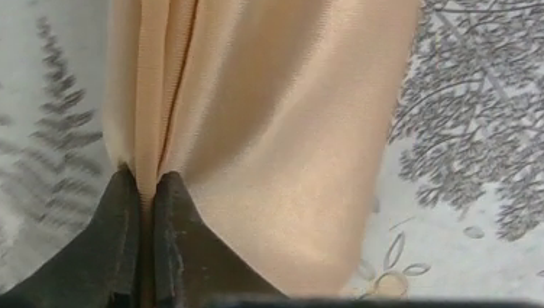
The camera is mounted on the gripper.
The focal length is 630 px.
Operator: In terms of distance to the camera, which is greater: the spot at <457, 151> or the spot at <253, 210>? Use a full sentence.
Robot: In terms of distance to the camera, between the spot at <457, 151> and the spot at <253, 210> the larger belongs to the spot at <457, 151>.
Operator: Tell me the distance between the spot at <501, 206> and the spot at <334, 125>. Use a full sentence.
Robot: As the crow flies, the spot at <501, 206> to the spot at <334, 125> is 62 mm.
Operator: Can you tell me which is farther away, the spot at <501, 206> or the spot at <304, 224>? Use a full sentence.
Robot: Of the pair the spot at <501, 206> and the spot at <304, 224>, the one farther out is the spot at <501, 206>.
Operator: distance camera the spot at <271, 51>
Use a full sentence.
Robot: The spot at <271, 51> appears at a camera distance of 151 mm.
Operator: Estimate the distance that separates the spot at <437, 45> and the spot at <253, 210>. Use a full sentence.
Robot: The direct distance between the spot at <437, 45> and the spot at <253, 210> works out to 67 mm.
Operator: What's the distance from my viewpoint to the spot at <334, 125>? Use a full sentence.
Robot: Seen from the camera, the spot at <334, 125> lies at a depth of 164 mm.
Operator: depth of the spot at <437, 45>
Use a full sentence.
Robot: The camera depth at the spot at <437, 45> is 177 mm.
